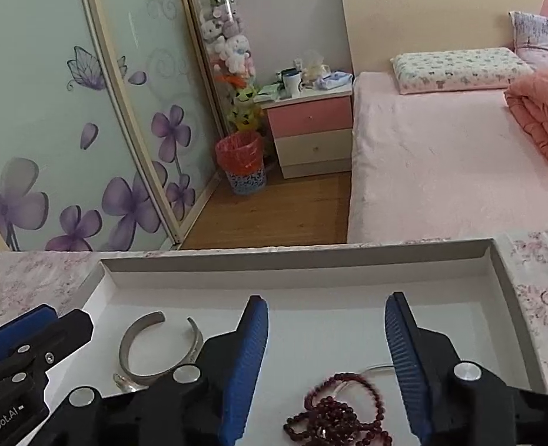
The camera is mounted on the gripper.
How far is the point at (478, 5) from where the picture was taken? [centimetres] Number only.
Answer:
147
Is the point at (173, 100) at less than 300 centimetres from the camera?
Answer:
yes
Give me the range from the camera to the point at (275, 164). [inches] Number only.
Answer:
85
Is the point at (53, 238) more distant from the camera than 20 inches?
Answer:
yes
